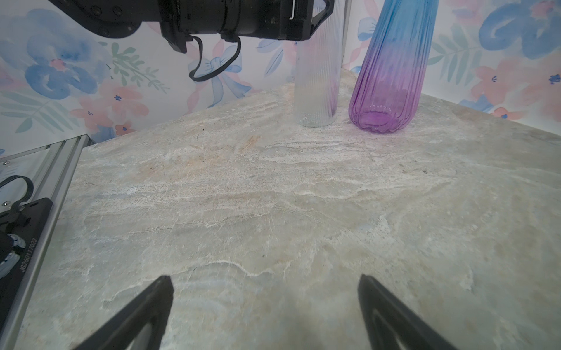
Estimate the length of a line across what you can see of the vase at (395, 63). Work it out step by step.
True size ≈ 8.9 cm
Edges: (365, 57), (425, 70)
Size in the image = sqrt((425 - 365)^2 + (70 - 57)^2) = 61 px
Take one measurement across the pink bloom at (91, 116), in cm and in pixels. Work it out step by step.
True size ≈ 5.5 cm
Edges: (85, 125), (100, 106)
Size in the image = sqrt((100 - 85)^2 + (125 - 106)^2) = 24 px
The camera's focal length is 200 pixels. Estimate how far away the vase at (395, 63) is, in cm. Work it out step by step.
Distance = focal length * true size / size in the image = 200 * 8.9 / 61 = 29.2 cm
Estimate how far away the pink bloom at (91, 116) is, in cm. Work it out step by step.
Distance = focal length * true size / size in the image = 200 * 5.5 / 24 = 45.8 cm
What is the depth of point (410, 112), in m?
0.326
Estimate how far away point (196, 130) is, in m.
0.419
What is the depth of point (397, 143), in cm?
32.3
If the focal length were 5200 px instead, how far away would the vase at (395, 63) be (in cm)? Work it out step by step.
Distance = focal length * true size / size in the image = 5200 * 8.9 / 61 = 758.7 cm
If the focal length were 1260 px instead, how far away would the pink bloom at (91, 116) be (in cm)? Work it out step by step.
Distance = focal length * true size / size in the image = 1260 * 5.5 / 24 = 288.8 cm
